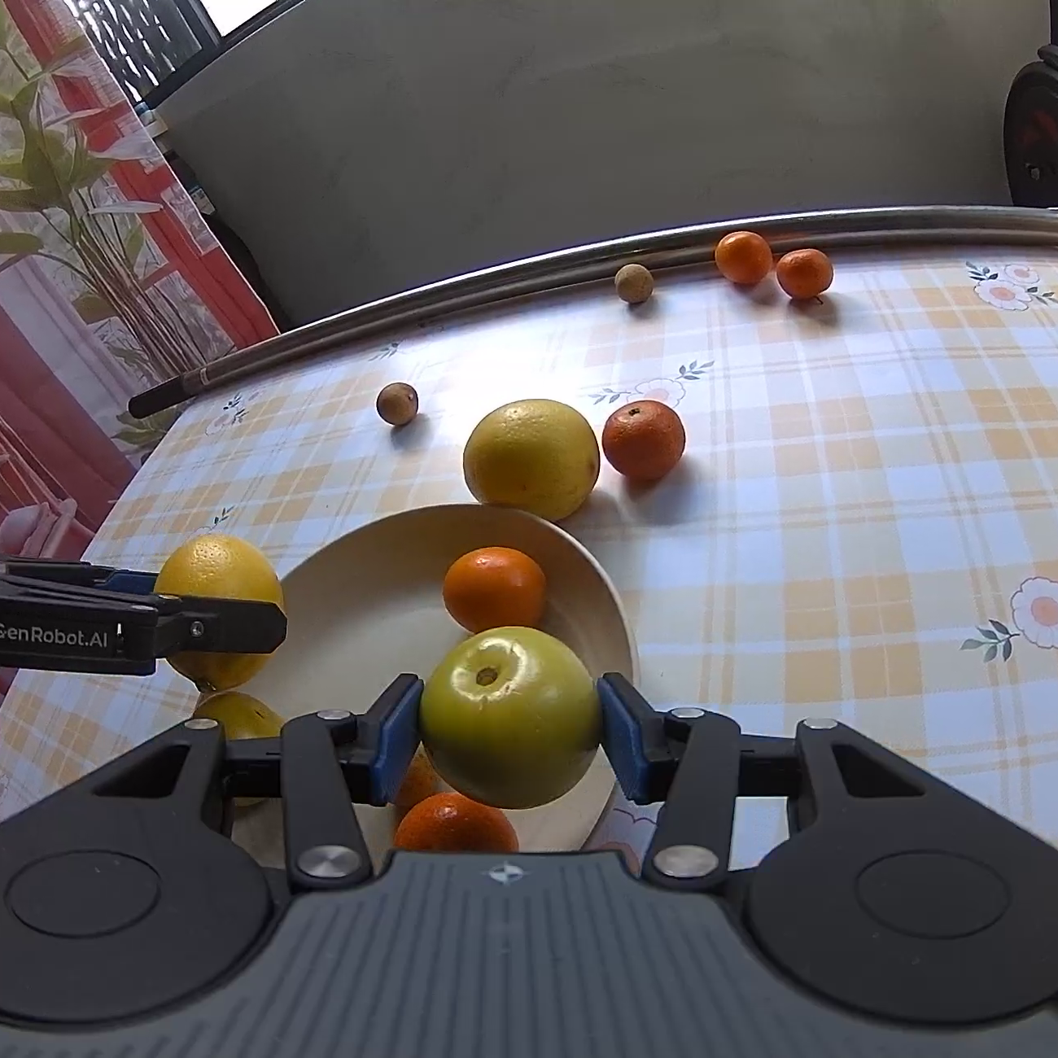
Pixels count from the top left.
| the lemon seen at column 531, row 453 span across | 5.7cm |
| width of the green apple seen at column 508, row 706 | 3.9cm |
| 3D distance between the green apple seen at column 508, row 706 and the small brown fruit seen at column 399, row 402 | 28.4cm |
